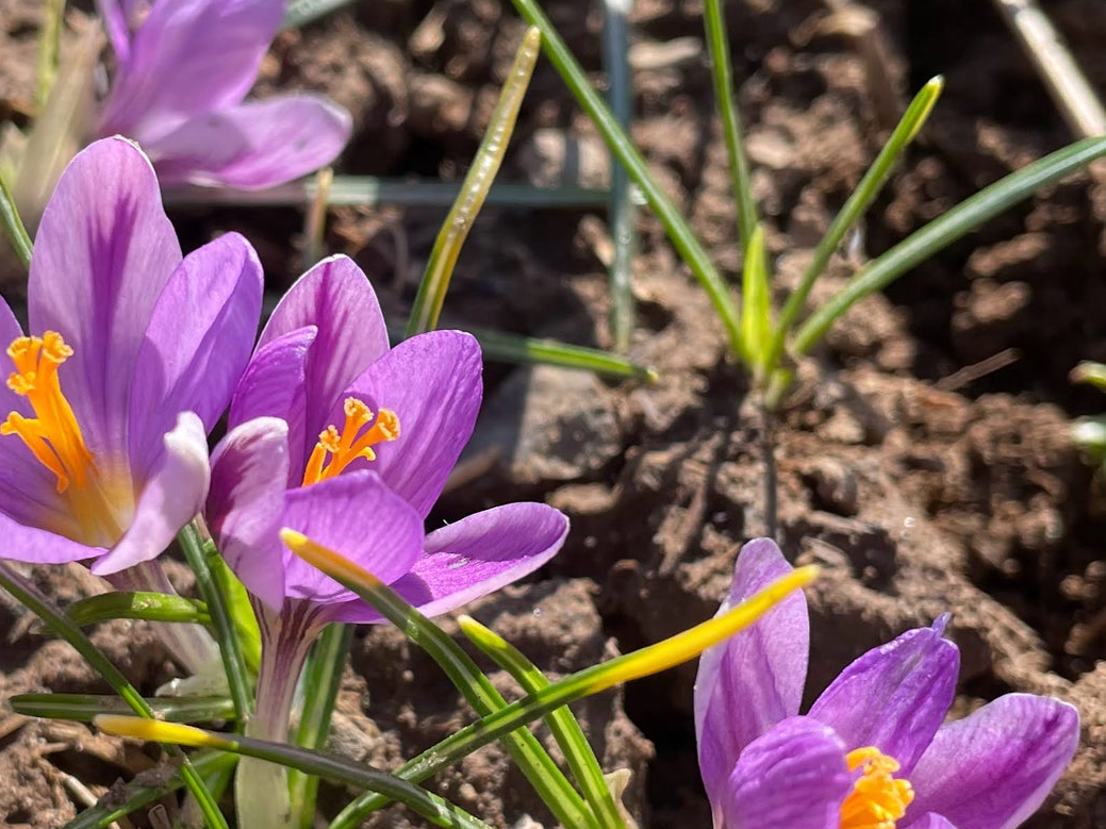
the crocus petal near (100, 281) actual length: 3.3 cm.
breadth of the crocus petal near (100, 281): 1.5 cm.
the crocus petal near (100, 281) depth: 25.7 cm.
